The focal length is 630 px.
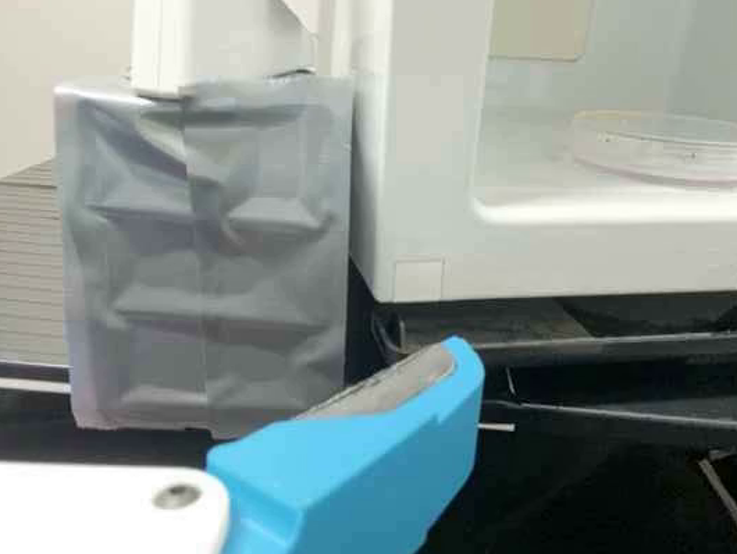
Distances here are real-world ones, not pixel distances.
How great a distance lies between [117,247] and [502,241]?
0.419 ft

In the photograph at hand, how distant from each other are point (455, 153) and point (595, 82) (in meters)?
0.343

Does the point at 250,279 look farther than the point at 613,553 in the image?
No

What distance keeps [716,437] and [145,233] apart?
204 millimetres

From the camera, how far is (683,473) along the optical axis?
446 mm

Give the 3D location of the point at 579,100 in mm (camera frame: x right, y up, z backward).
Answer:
(168, 140, -499)

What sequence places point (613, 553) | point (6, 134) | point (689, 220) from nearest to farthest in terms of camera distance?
point (689, 220) < point (613, 553) < point (6, 134)

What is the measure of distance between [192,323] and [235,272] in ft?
0.073

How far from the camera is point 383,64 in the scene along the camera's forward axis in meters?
0.196

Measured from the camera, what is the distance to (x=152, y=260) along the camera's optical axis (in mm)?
188

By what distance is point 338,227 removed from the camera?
0.625 feet

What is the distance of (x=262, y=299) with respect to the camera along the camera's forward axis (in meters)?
0.197

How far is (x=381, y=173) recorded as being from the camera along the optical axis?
0.674 feet

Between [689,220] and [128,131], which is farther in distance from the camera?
[689,220]

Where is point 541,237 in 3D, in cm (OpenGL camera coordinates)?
(6.3, 1.4, -22.7)

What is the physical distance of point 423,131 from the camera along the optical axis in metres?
0.202

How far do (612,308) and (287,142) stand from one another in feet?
0.494

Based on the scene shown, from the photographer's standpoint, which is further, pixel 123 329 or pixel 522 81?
pixel 522 81

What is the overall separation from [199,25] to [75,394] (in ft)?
0.399

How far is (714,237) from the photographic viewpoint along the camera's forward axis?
24.1 cm

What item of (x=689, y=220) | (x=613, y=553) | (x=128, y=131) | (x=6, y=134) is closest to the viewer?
(x=128, y=131)

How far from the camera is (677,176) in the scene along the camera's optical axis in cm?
28.3

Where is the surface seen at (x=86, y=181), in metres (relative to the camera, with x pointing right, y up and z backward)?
(-0.079, 0.027, -0.177)
